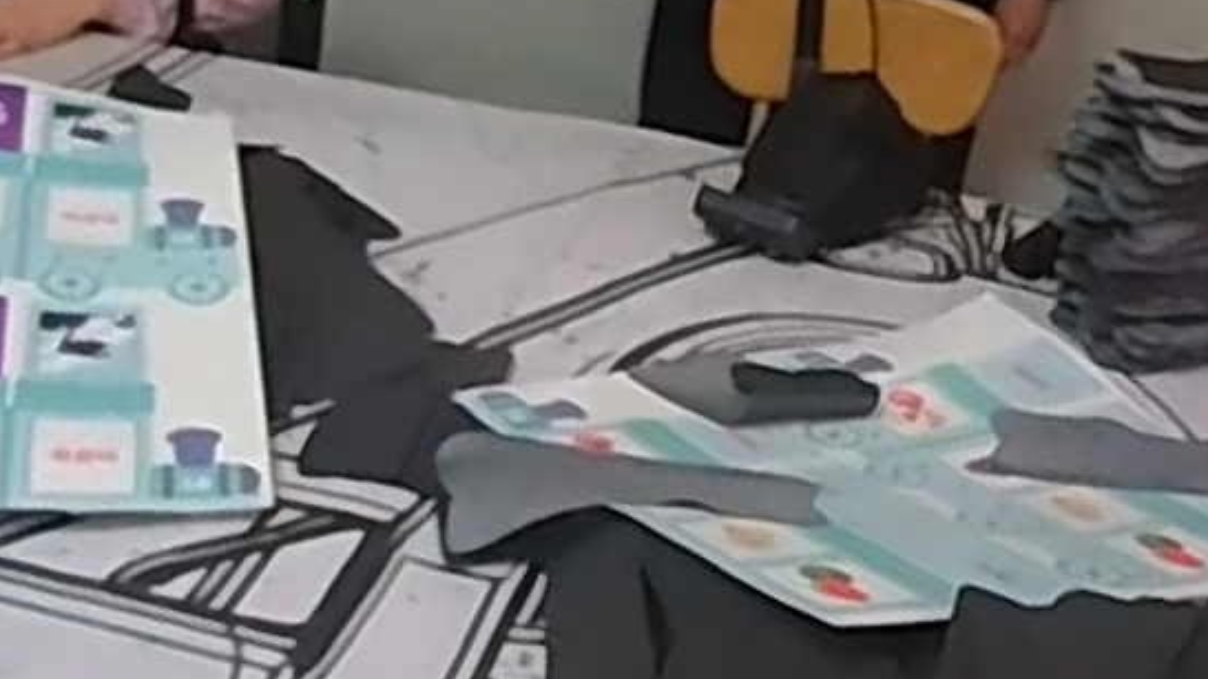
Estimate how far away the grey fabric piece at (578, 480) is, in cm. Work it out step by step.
Edge pixels: (441, 524), (814, 487)
Physical size ≈ 21.9 cm
Size in the image = √((814 - 441)² + (524 - 487)²) = 375 px
Focal length ≈ 1600 px
Distance from the camera = focal length × physical size / size in the image = 1600 × 21.9 / 375 = 93.4 cm
